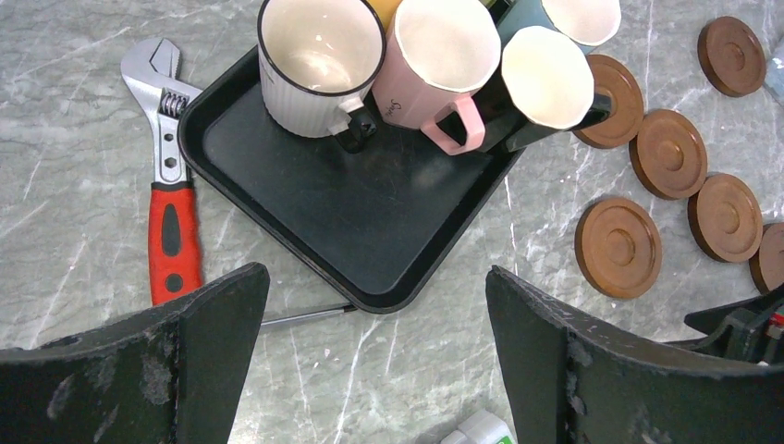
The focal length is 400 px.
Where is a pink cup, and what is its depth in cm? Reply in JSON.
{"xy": [445, 55], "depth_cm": 29.9}
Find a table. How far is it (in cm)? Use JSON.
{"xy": [545, 203], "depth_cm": 42.2}
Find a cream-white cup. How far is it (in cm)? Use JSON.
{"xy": [318, 51], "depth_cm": 30.9}
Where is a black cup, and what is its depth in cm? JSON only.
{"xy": [546, 78], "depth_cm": 30.8}
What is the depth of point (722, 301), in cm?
47.4
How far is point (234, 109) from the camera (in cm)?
34.3
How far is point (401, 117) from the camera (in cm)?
33.5
